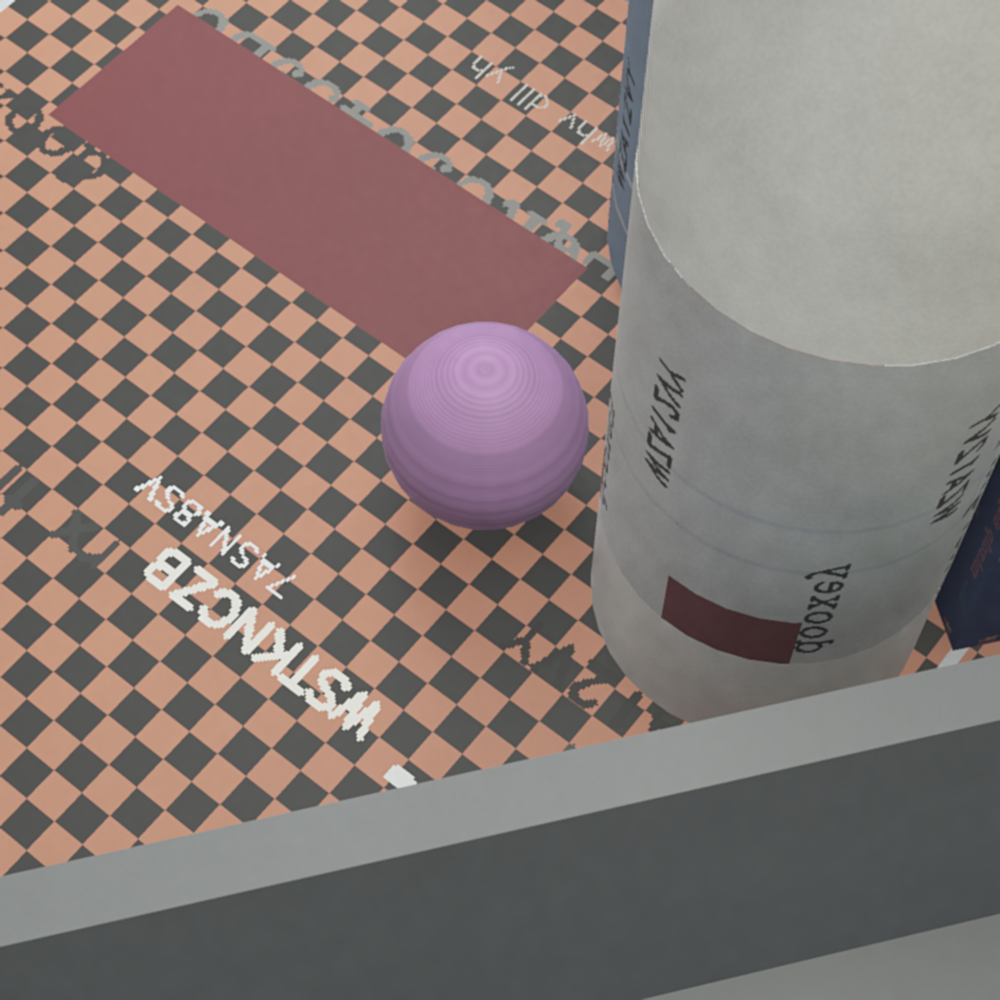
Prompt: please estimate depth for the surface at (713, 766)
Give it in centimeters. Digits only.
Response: 31.5

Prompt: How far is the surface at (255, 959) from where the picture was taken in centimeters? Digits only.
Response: 33.3

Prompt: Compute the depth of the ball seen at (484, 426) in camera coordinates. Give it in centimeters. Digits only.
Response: 43.5

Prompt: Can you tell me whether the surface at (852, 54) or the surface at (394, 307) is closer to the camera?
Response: surface at (852, 54)

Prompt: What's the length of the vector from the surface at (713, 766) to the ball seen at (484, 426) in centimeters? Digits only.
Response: 13.8

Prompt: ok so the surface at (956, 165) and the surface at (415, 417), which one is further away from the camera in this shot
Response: surface at (415, 417)

